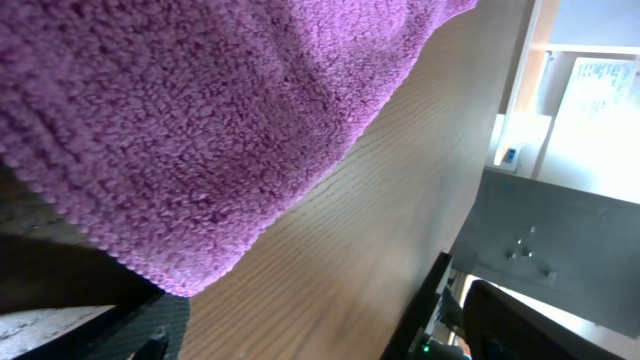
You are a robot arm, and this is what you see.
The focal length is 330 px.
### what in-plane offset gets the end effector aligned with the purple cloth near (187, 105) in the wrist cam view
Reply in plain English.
I'd say 3.3 centimetres left and 5.3 centimetres up.

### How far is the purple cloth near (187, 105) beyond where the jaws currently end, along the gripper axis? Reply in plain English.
The purple cloth near (187, 105): 1.2 centimetres.

